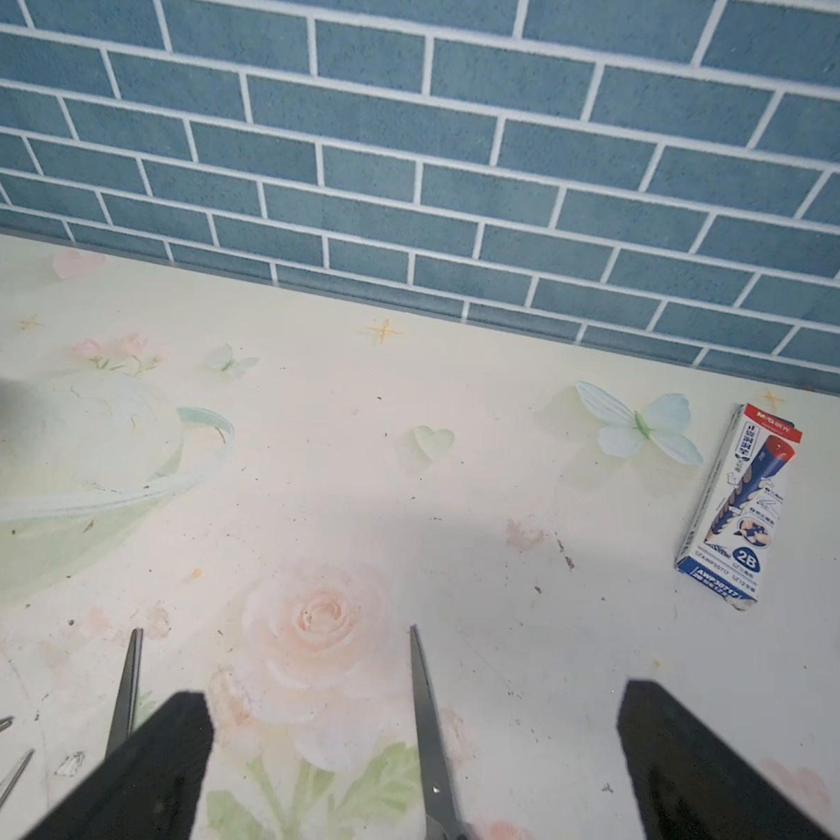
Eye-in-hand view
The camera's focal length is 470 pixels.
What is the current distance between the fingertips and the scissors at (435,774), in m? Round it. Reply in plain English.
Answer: From the fingertips, the distance to the scissors at (435,774) comes to 0.20 meters.
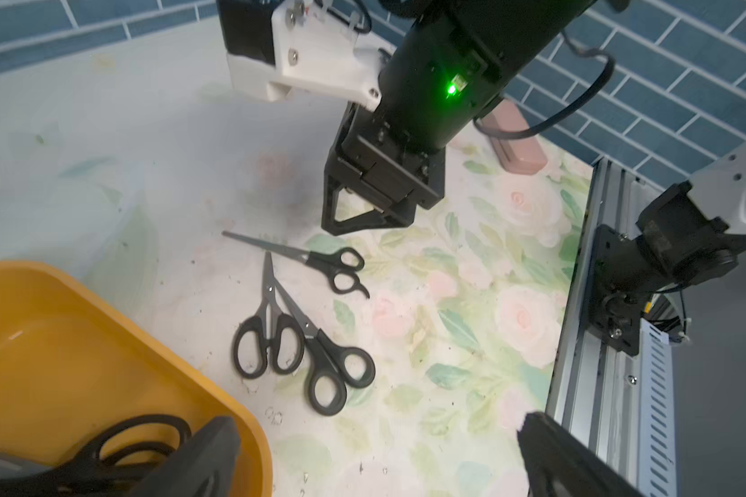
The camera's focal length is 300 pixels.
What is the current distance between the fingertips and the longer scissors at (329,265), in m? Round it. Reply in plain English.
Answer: From the fingertips, the distance to the longer scissors at (329,265) comes to 0.24 meters.
